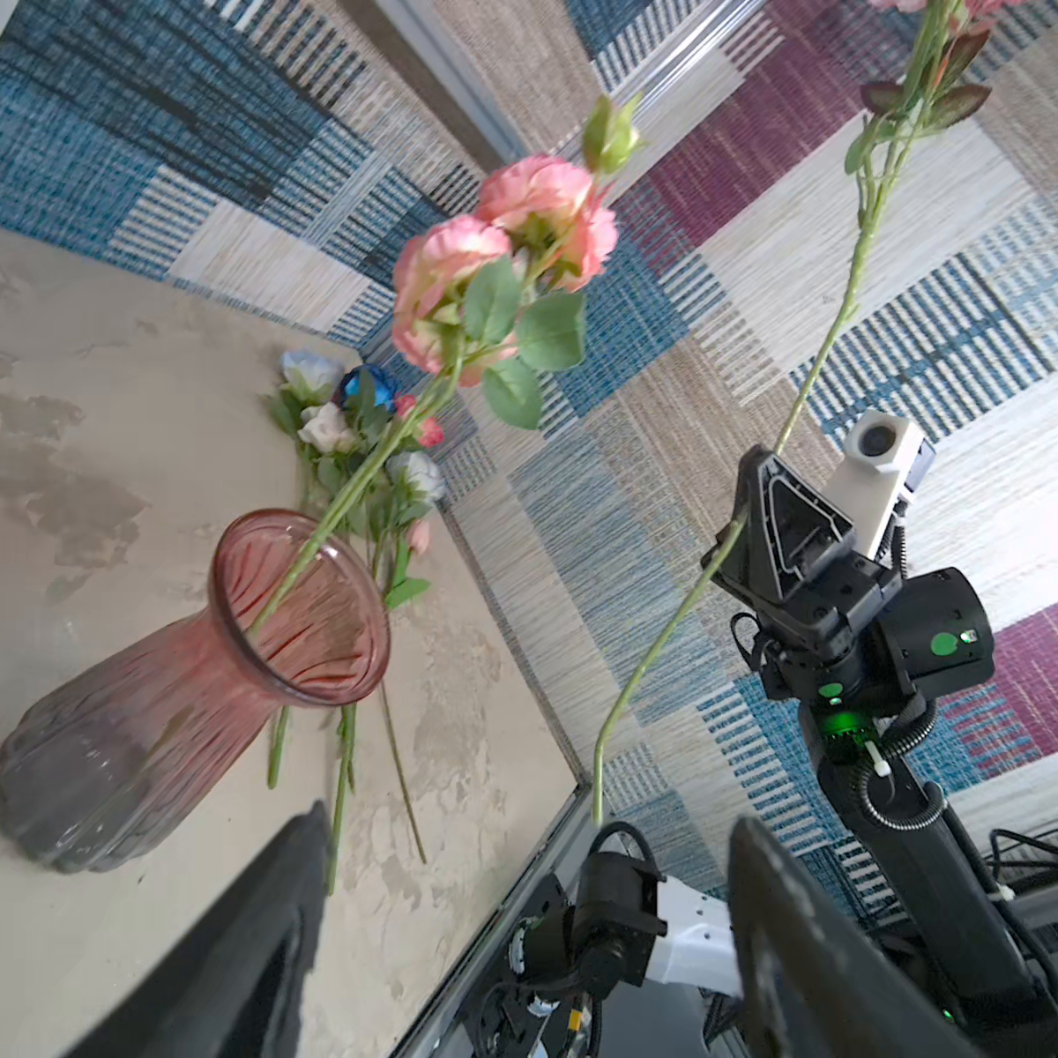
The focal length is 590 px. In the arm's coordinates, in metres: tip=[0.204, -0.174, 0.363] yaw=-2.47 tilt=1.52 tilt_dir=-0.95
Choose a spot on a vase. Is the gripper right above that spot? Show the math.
Vase: at (117, 751)
Going straight down, the gripper lands: left of the image
Gap right in the image ≈ -0.015 m, ignoring height (the point only appears right of the landing spot because of the viewpoint)
Gap up in the image ≈ 0.142 m
Image right, in the arm's axes = (cos(yaw), sin(yaw)) = (cos(-2.47), sin(-2.47)) = (-0.783, -0.622)
Image up, in the arm's axes = (-sin(yaw), cos(yaw)) = (0.622, -0.783)
Move = gap right * image right + gap up * image up = -0.015 * (-0.783, -0.622) + 0.142 * (0.622, -0.783) = (0.100, -0.102) m
New position = tip + move = (0.204, -0.174) + (0.100, -0.102) = (0.304, -0.276) m
Distance to move = sqrt(0.100^2 + (-0.102)^2) = 0.143 m
Lined up (within 0.02 m)? 0.143 >= 0.02, so no
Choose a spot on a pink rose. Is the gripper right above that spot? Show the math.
Pink rose: at (540, 185)
Going straight down, the gripper lands: left of the image
Gap right in the image ≈ -0.047 m, ignoring height (the point only appears right of the landing spot because of the viewpoint)
Gap up in the image ≈ 0.278 m
Image right, in the arm's axes = (cos(yaw), sin(yaw)) = (cos(-2.47), sin(-2.47)) = (-0.783, -0.622)
Image up, in the arm's axes = (-sin(yaw), cos(yaw)) = (0.622, -0.783)
Move = gap right * image right + gap up * image up = -0.047 * (-0.783, -0.622) + 0.278 * (0.622, -0.783) = (0.210, -0.188) m
New position = tip + move = (0.204, -0.174) + (0.210, -0.188) = (0.414, -0.362) m
Distance to move = sqrt(0.210^2 + (-0.188)^2) = 0.282 m
Lined up (within 0.02 m)? 0.282 >= 0.02, so no
